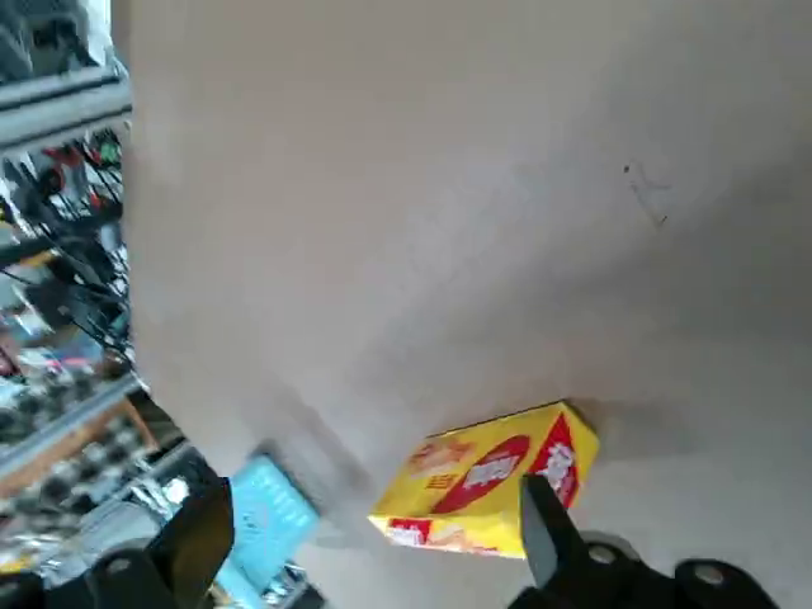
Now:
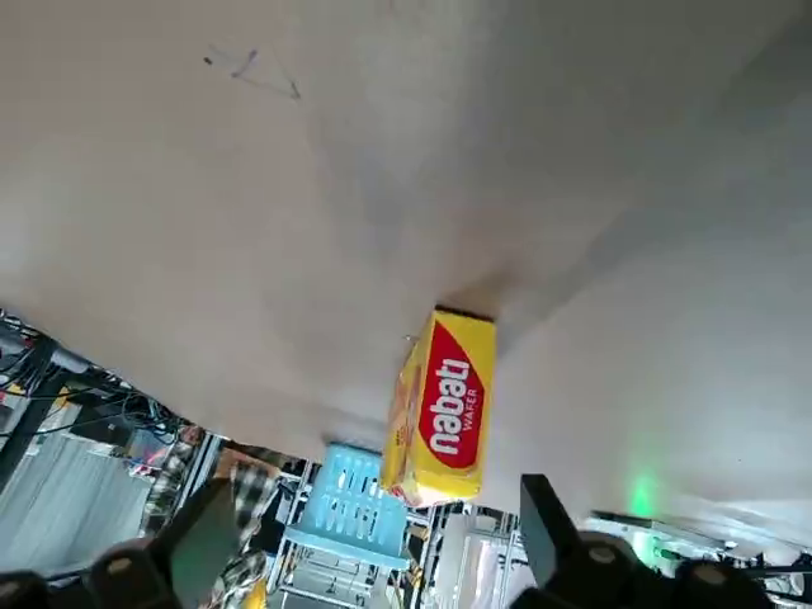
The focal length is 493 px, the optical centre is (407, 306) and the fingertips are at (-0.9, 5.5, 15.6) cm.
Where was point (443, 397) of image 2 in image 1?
[548, 470]
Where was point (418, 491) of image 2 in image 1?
[479, 536]
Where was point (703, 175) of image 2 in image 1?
out of view
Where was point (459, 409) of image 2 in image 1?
[557, 486]
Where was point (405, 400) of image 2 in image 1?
[464, 455]
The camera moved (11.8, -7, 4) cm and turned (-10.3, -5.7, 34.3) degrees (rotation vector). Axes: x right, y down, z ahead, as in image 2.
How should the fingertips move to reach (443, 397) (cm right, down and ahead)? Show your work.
Same point in image 1: (548, 470)
Lens distortion: small
Without the rotation = (548, 470) rotated by (10.3, 5.7, -34.3) degrees = (640, 264)
Disparity in x = 640 - 443 = 197 px
Pixels from centre = 640 - 407 = 233 px
Depth = (focal length * move right - pixels from centre * move ahead) / disparity = (493 * 11.8 - 233 * 4) / 197 = (5817.4 - 932) / 197 = 4885.4 / 197 = 24.8 cm
Right of the camera = (x - centre x) * depth / focal length = (443 - 407) * 24.8 / 493 = 1.8 cm
Down from the camera = (y - centre y) * depth / focal length = (397 - 306) * 24.8 / 493 = 4.6 cm
From the fingertips = (right, down, depth) - fingertips = (1.8, 4.6, 24.8) - (-0.9, 5.5, 15.6) = (2.7, -0.9, 9.2) cm
Would the fingertips close on that exact spot? no
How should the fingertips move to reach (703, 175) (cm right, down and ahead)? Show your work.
Same point in image 1: out of view, so can't triangulate
Depth ~ 14.5 cm
Right of the camera = (x - centre x) * depth / focal length = (703 - 407) * 14.5 / 493 = 8.7 cm
Down from the camera = (y - centre y) * depth / focal length = (175 - 306) * 14.5 / 493 = -3.9 cm
From the fingertips = (right, down, depth) - fingertips = (8.7, -3.9, 14.5) - (-0.9, 5.5, 15.6) = (9.6, -9.4, -1.1) cm
Would the fingertips close on that exact spot? no
